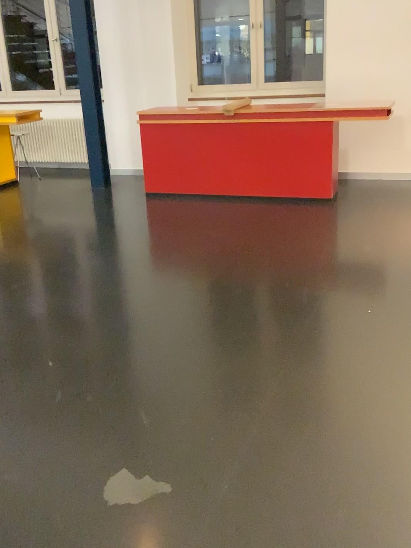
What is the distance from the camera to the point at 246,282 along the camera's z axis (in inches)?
158

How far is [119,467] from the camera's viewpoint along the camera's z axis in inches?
90.0

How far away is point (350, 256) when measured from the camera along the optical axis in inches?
171

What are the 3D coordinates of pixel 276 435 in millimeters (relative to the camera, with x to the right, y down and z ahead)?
(274, 628, 2423)

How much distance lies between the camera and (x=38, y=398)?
9.07 ft

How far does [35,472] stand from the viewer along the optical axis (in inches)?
89.7

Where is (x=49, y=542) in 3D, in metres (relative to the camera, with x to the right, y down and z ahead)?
(-0.49, 0.84, 1.96)

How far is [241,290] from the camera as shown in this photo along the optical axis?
3.87m

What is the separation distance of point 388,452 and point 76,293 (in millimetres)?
2288

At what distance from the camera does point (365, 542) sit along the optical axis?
1892 mm

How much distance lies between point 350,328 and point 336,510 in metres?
1.39

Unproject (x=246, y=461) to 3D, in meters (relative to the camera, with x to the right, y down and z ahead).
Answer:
(0.15, 0.69, 2.28)

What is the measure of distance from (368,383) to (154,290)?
1.62 metres

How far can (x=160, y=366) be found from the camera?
118 inches

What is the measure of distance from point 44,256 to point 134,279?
3.10ft

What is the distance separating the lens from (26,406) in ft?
8.87
